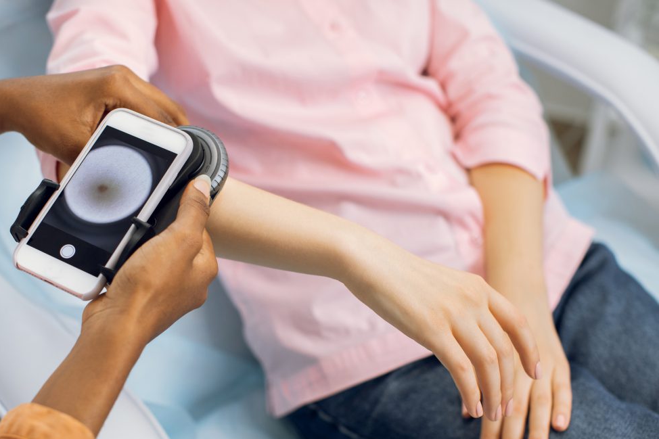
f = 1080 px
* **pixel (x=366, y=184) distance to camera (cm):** 97.5
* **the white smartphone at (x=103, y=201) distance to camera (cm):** 74.3
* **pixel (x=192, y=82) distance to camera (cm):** 97.1
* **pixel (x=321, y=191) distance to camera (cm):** 96.3
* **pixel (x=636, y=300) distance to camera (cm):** 100.4
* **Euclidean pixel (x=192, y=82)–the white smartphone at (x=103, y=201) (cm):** 26.3
